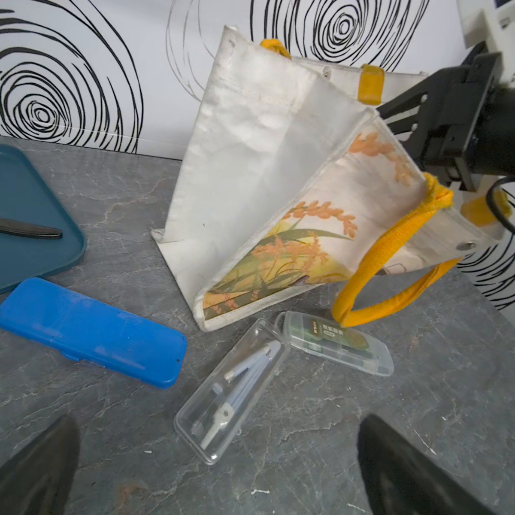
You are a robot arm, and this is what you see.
**Stitching this image onto the right end of a panorama, would the blue case at x=92, y=331 sit nearer the stitch line than the far edge?**
yes

**To centre the blue case at x=92, y=331, which direction would be counterproductive to pan, left or right?**
right

